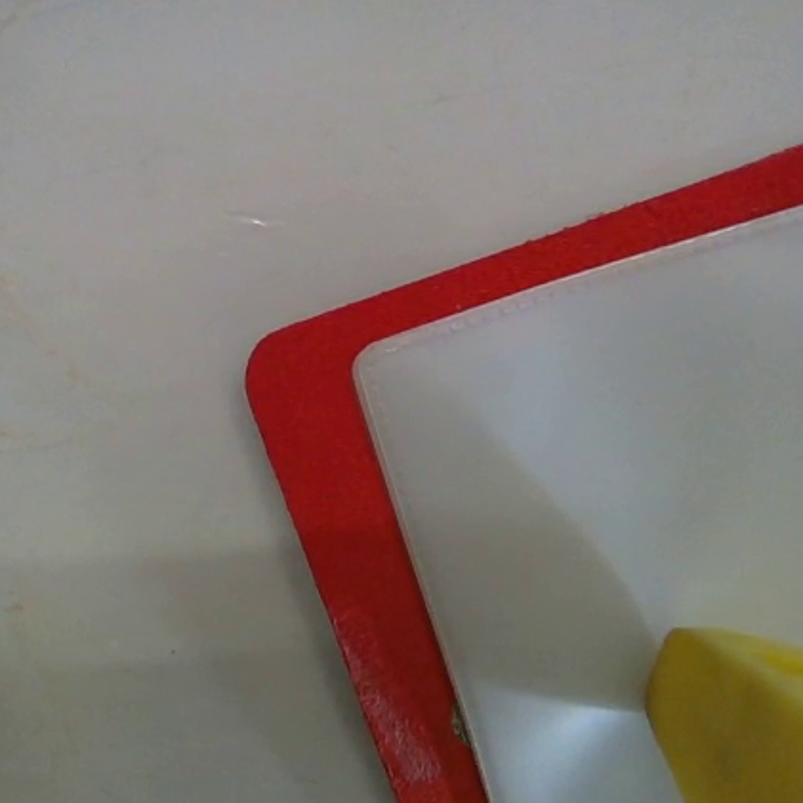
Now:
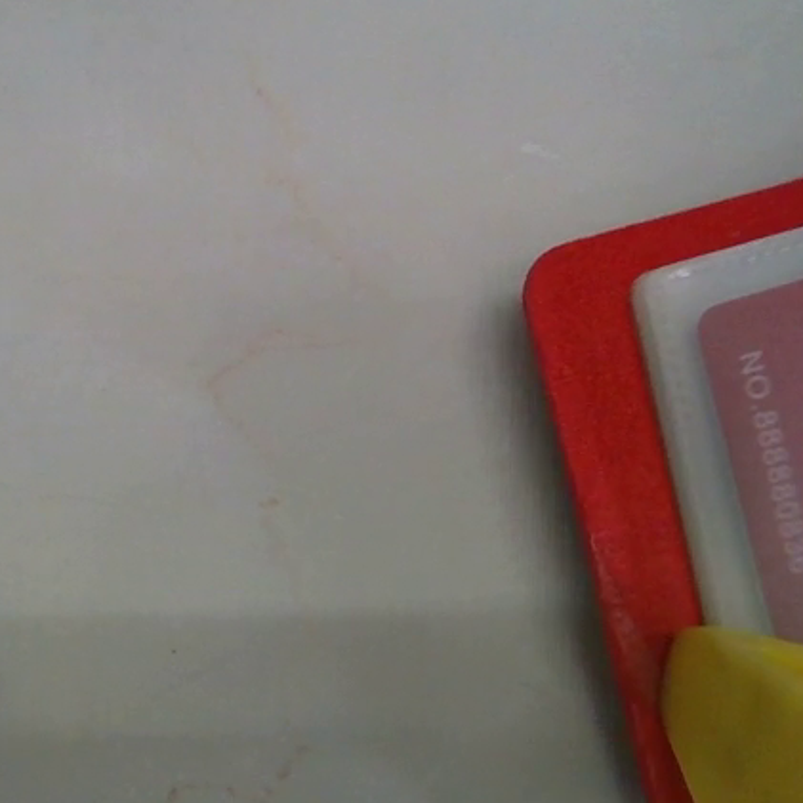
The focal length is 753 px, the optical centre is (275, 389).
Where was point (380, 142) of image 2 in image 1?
[83, 223]
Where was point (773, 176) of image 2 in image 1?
[515, 226]
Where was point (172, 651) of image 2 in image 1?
out of view
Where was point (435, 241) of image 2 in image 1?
[153, 326]
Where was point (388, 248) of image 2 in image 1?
[104, 338]
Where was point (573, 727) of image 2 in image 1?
out of view
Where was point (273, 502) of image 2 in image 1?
[18, 608]
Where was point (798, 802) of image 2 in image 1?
on the gripper
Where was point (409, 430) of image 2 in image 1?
[148, 526]
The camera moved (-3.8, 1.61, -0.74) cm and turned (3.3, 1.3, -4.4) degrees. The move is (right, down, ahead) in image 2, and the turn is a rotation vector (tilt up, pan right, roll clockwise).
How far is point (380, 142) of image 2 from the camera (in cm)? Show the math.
Match in image 1: (83, 223)
Lens distortion: small
Without the rotation = (83, 223) rotated by (-3.3, -1.3, 4.4) degrees = (79, 252)
Parallax in x = 79 − 380 = -301 px
Pixels from centre = 79 − 275 = -196 px
Depth = (focal length × move right − pixels from centre × move ahead) ÷ parallax = (753 × (-3.8) − (-196) × (-0.74)) ÷ (-301) = (-2861.4 − 145.04) ÷ (-301) = -3006.44 ÷ (-301) = 10.0 cm
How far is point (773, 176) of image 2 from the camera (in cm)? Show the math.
Match in image 1: (515, 226)
Lens distortion: small
Without the rotation = (515, 226) rotated by (-3.3, -1.3, 4.4) degrees = (504, 290)
Parallax in x = 504 − 773 = -269 px
Pixels from centre = 504 − 275 = 229 px
Depth = (focal length × move right − pixels from centre × move ahead) ÷ parallax = (753 × (-3.8) − 229 × (-0.74)) ÷ (-269) = (-2861.4 − (-169.46)) ÷ (-269) = -2691.94 ÷ (-269) = 10.0 cm
